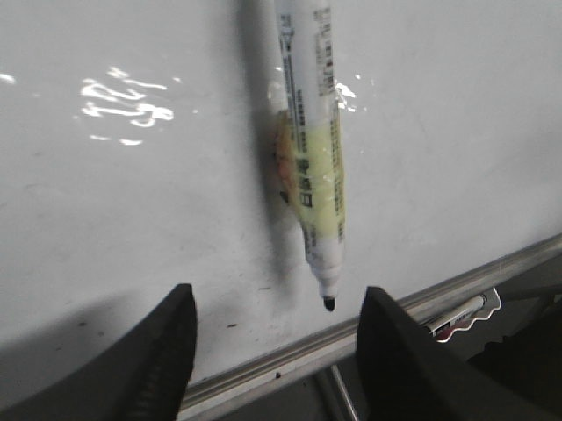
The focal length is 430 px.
How far must I push the gripper forward so the fingertips line up with the marker at (314, 176)? -> 4.3 centimetres
Before grasping the marker at (314, 176), should you move the gripper right? -> Yep
how far sideways is the board at (132, 219) from the tool tip -> Left by 4.5 centimetres
Up or down, in the image from the gripper's camera, to point the fingers at the board at (132, 219)? -> Up
If the end effector travels 1 centimetre straight along where it's pointed, does it stop short of the board at (132, 219)? -> Yep
